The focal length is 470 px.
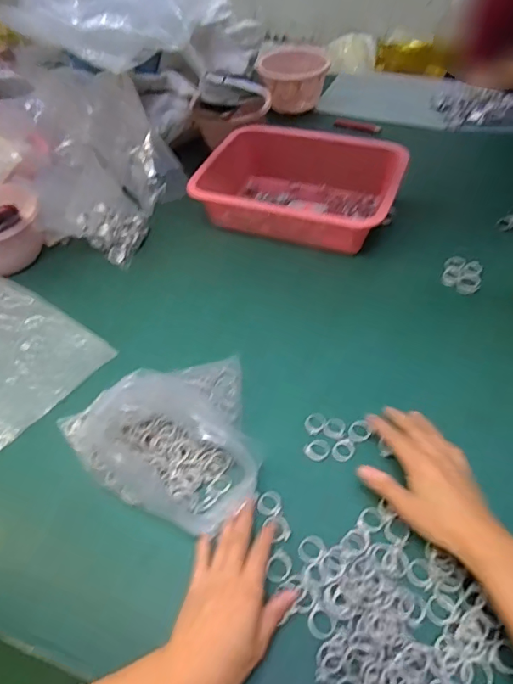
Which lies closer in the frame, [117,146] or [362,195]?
[117,146]

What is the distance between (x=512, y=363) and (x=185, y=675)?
1.573 ft

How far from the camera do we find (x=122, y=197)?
81.5 cm

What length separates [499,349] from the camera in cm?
58.8

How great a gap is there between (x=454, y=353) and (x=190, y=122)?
663mm

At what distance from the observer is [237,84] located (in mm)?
823

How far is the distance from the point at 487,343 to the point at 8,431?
588mm

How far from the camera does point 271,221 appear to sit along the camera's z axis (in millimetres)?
745

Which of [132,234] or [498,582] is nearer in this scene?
[498,582]

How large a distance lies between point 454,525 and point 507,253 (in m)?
0.47

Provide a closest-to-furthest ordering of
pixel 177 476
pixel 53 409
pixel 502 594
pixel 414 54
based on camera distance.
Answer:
pixel 502 594 → pixel 177 476 → pixel 53 409 → pixel 414 54

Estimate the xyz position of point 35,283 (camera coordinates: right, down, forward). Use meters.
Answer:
(-0.332, -0.087, 0.709)

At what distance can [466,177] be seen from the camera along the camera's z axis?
920 mm

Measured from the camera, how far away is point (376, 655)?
37.3 cm

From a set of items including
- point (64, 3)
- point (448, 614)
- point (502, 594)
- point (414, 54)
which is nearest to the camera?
point (502, 594)

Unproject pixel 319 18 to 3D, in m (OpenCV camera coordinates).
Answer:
(0.255, -1.305, 1.906)

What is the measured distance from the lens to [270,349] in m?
0.63

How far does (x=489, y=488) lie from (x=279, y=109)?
83.4 cm

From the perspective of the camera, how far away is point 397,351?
614mm

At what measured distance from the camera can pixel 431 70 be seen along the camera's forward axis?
150.3 cm

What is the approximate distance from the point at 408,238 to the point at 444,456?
41.2 cm

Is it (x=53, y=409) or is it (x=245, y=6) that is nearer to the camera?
(x=53, y=409)

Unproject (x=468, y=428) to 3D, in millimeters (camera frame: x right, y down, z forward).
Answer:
(250, 103, 558)
